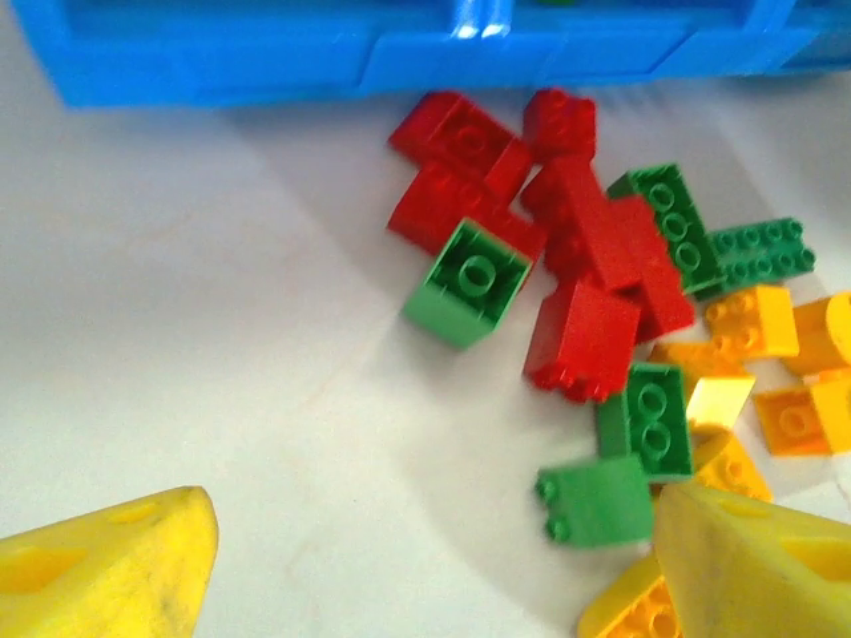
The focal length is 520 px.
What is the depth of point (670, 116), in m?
0.30
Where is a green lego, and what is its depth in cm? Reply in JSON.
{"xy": [468, 291], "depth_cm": 19.2}
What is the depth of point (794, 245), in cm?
27.3
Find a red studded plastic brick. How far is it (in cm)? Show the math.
Location: (447, 129)
Edge pixels: (412, 111), (521, 184)
Apparent size = √((521 - 412)² + (184 - 111)²) = 131 px
Actual size ≈ 5.9 cm
Distance from the camera = focal length · actual size / apparent size = 520 · 5.9 / 131 = 23.4 cm
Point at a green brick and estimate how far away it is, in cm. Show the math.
Location: (642, 422)
Edge pixels: (635, 364), (649, 481)
Apparent size = √((649 - 635)² + (481 - 364)²) = 118 px
Actual size ≈ 4.8 cm
Distance from the camera = focal length · actual size / apparent size = 520 · 4.8 / 118 = 21.2 cm
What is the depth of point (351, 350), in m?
0.21
